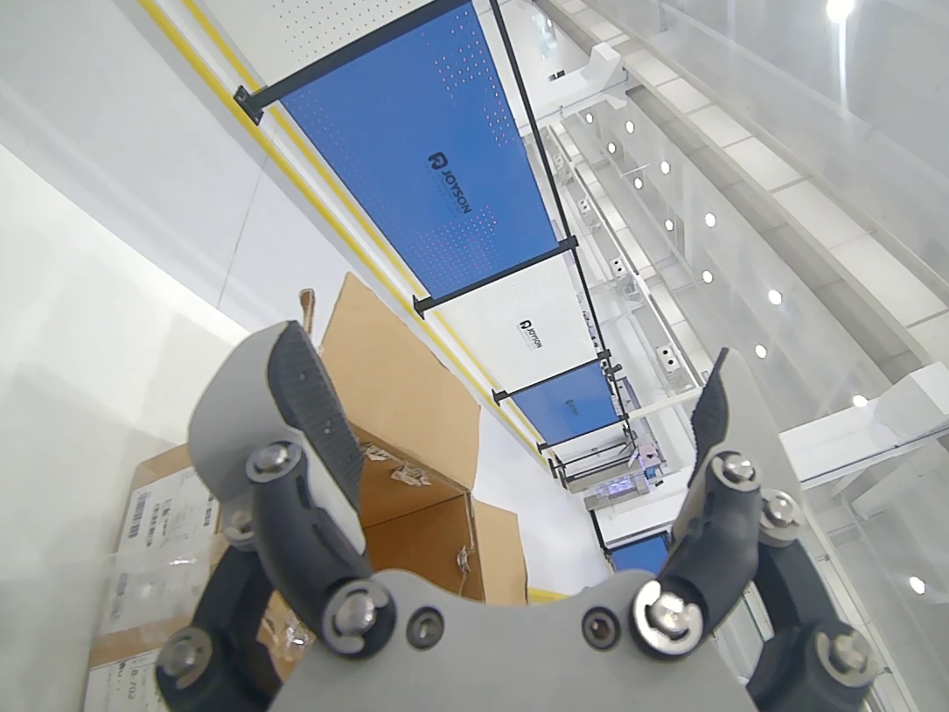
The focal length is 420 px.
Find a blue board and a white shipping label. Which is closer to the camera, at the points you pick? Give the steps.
Blue board: at (414, 123), depth: about 197.5 cm
White shipping label: at (161, 569), depth: about 25.5 cm
Comparison: 25.5 < 197.5
Closer: white shipping label
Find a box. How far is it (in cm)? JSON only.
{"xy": [422, 518], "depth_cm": 53.8}
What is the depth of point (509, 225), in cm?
247.9
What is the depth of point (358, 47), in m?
1.695
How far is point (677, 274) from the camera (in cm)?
827.0
